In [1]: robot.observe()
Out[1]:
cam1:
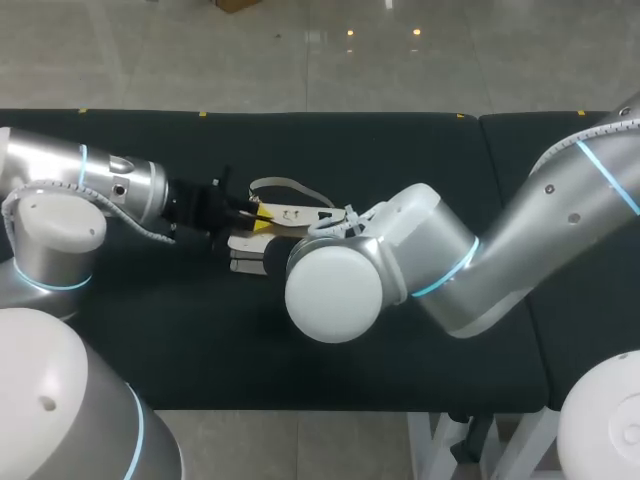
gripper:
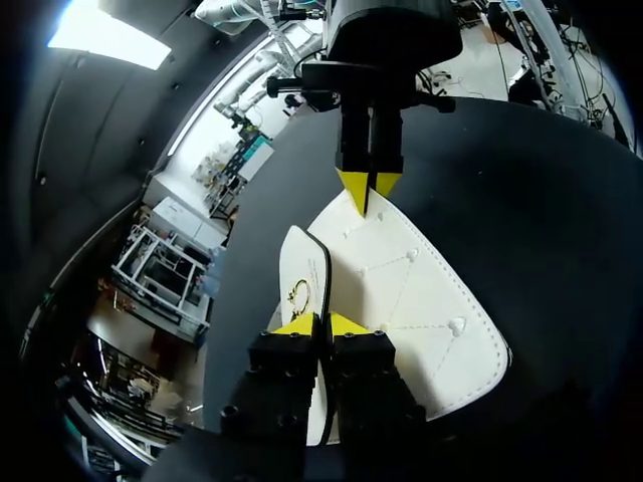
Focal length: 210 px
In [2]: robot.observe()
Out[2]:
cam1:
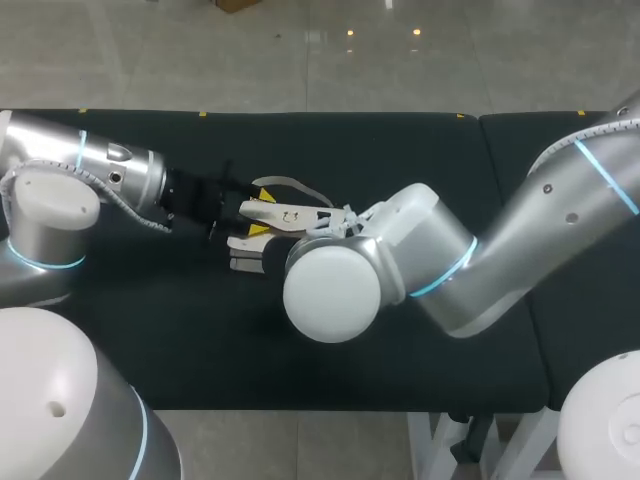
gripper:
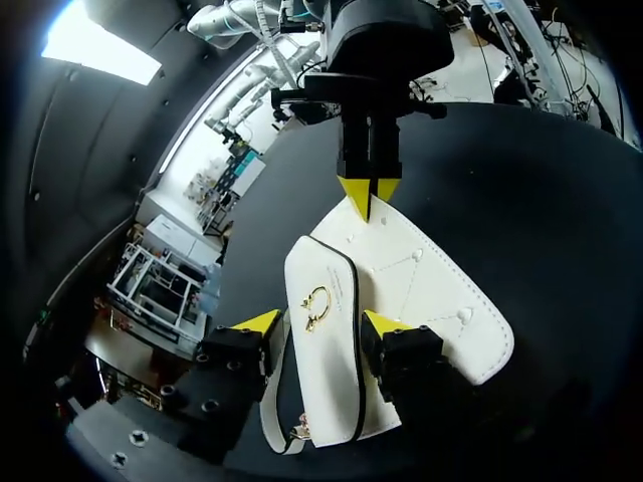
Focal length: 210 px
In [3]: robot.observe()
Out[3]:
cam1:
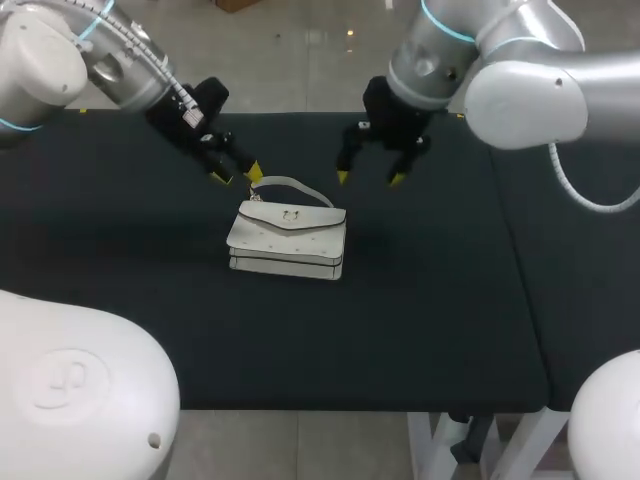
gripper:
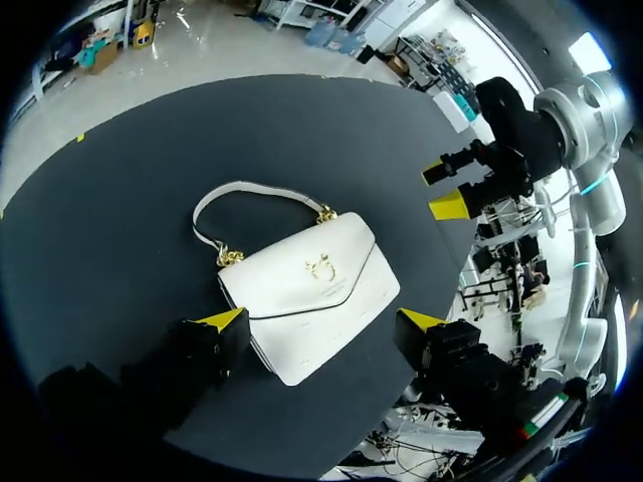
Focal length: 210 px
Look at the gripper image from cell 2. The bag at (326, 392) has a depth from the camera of 11.7 cm.
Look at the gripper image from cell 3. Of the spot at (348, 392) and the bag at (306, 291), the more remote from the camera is the spot at (348, 392).
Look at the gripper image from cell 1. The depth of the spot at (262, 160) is 149.6 cm.
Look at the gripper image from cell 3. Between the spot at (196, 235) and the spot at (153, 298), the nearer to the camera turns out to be the spot at (153, 298).
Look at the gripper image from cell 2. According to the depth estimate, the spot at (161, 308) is 268.4 cm from the camera.
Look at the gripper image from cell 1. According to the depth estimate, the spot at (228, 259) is 66.6 cm from the camera.
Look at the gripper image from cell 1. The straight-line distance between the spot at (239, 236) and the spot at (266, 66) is 125.5 cm.
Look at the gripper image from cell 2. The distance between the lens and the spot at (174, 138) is 430.3 cm.
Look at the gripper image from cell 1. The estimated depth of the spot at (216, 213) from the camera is 540.6 cm.
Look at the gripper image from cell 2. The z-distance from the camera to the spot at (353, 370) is 11.1 cm.
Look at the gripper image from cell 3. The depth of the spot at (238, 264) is 20.2 cm.
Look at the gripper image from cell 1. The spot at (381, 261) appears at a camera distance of 13.3 cm.
